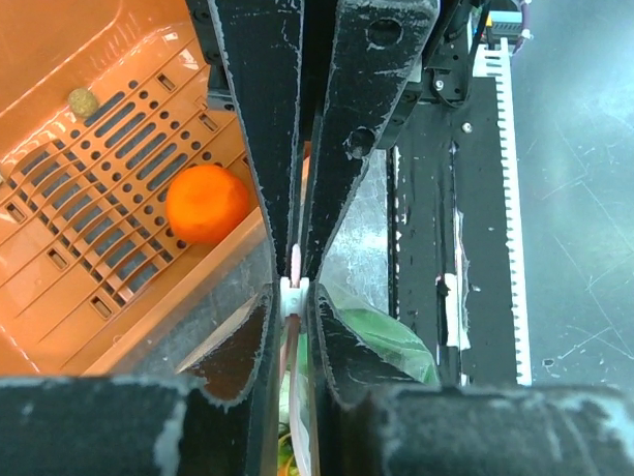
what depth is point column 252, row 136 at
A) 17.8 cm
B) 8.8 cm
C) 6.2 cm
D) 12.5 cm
D)
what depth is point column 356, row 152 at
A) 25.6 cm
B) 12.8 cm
B)
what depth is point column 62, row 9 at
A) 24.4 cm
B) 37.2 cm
B)
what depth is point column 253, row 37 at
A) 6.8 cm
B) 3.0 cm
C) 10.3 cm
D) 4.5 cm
C)
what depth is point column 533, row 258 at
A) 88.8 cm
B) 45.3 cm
B)
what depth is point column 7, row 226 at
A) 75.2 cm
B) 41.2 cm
B)
